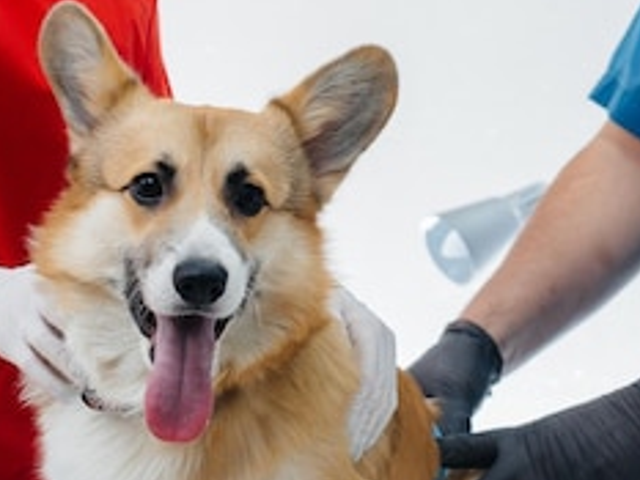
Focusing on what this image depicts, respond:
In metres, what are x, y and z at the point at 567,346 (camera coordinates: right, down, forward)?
(0.45, 0.19, 3.11)

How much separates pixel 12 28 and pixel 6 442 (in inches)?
15.6

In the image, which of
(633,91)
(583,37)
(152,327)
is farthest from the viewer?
(583,37)

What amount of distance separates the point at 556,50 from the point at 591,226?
1.36m

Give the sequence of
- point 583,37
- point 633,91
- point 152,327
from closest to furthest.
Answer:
point 152,327 < point 633,91 < point 583,37

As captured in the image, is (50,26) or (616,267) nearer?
(50,26)

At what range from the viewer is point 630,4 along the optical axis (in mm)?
3111

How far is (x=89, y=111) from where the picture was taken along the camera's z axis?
1427mm

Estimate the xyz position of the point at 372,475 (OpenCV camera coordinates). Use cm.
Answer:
(4, 19, 140)

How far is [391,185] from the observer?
3146mm

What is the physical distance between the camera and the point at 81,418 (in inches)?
54.9

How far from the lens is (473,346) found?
5.70ft

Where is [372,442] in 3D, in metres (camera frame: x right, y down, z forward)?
(0.04, 0.16, 1.40)

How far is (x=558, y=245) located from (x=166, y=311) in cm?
66

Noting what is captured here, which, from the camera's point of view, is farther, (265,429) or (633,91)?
(633,91)

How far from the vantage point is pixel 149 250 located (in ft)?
4.29

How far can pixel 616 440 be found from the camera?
1473mm

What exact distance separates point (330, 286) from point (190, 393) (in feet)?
0.61

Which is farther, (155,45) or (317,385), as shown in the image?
(155,45)

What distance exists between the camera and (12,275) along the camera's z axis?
1401 millimetres

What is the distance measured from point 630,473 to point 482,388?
278mm

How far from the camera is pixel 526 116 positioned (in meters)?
3.13

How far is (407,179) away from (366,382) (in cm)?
177
